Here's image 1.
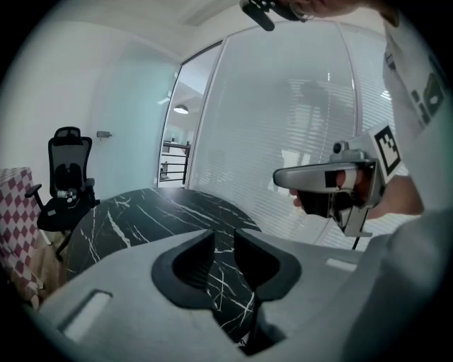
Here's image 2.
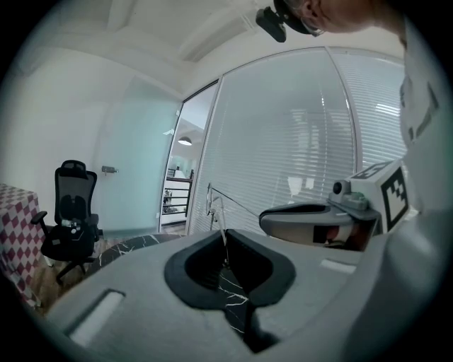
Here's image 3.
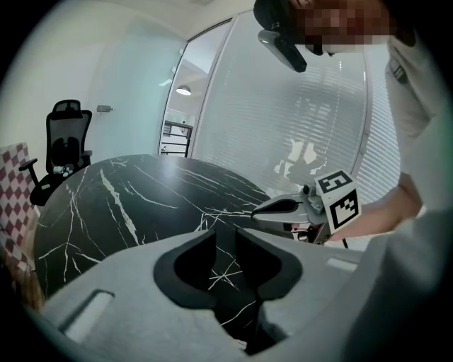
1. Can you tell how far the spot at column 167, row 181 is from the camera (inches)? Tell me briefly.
It's roughly 14.0 in from the lens.
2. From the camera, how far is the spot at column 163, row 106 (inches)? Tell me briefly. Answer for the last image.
Approximately 51.0 in.
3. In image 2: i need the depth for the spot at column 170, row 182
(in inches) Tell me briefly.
82.2 in, roughly.
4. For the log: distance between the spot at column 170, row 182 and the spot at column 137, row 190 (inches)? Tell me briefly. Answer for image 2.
It's about 30.3 in.
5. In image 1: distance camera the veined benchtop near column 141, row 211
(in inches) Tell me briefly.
Estimated at 15.6 in.
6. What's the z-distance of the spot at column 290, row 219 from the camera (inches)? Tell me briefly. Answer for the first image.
About 21.1 in.
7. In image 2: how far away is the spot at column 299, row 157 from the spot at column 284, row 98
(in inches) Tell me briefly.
Roughly 17.0 in.
